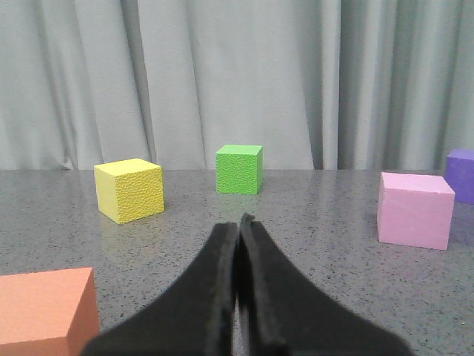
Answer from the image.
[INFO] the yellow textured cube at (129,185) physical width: 8 cm.
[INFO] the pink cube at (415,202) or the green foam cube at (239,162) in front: The pink cube.
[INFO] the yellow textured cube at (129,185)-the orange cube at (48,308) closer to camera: The orange cube.
